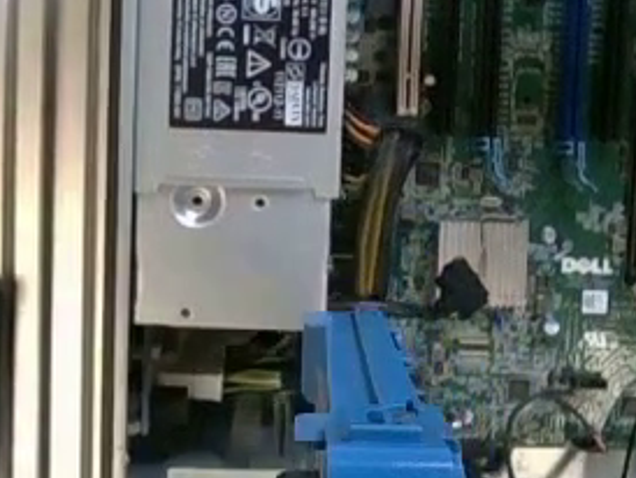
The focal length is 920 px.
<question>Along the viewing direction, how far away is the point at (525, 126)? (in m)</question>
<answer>0.452 metres.</answer>
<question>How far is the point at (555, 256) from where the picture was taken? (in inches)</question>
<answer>18.0 inches.</answer>
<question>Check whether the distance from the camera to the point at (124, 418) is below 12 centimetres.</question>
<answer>Nope.</answer>
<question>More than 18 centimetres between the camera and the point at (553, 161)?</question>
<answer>Yep.</answer>
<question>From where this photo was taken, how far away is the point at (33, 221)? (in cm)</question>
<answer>45.8 centimetres.</answer>
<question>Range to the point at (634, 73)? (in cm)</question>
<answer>45.3 centimetres.</answer>
